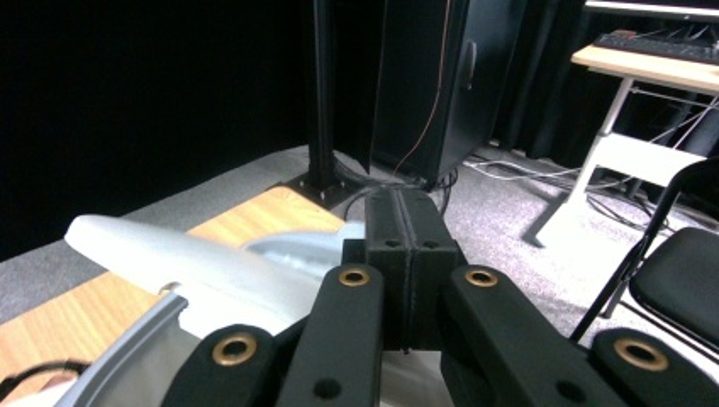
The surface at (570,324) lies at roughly 1207 millimeters from the camera.
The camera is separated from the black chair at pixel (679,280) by 784 millimeters.
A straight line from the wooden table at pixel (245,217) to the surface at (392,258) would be 601 millimeters long.
